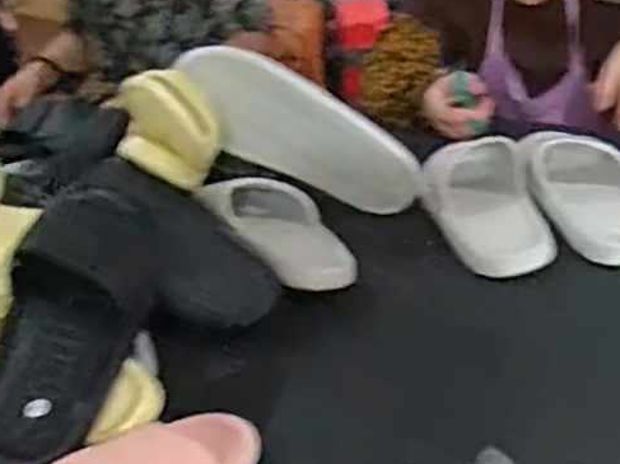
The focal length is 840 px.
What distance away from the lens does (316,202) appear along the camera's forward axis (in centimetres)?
95.4

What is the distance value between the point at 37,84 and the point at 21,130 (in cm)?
10.6

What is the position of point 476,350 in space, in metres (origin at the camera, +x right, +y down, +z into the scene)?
(0.152, 0.108, 0.746)

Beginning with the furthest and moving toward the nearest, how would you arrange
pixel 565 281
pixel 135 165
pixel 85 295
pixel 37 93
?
pixel 37 93 → pixel 135 165 → pixel 565 281 → pixel 85 295

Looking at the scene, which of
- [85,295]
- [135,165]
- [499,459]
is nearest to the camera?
[499,459]

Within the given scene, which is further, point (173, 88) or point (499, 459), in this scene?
point (173, 88)

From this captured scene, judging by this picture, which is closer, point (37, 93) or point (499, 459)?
point (499, 459)

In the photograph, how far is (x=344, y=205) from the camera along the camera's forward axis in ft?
3.15

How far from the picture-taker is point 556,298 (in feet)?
2.58

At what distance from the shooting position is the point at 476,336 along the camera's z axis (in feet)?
2.49

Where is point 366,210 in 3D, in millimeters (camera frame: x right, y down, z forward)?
(65, -24, 952)

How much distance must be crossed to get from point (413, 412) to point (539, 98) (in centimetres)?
71.1

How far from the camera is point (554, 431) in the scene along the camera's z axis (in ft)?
2.23

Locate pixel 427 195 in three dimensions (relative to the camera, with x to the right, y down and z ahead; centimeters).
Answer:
(13.5, -4.3, 95.4)

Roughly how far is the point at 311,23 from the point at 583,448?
132.4 centimetres

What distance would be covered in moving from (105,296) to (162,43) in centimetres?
111.7

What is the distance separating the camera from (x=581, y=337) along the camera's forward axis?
740 millimetres

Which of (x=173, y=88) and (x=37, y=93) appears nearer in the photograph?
(x=173, y=88)

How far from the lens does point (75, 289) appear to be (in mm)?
696

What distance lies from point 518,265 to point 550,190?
0.431 feet

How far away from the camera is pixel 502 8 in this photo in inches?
49.49

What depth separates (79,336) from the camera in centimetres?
69.8

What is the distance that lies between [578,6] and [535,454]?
2.468 feet
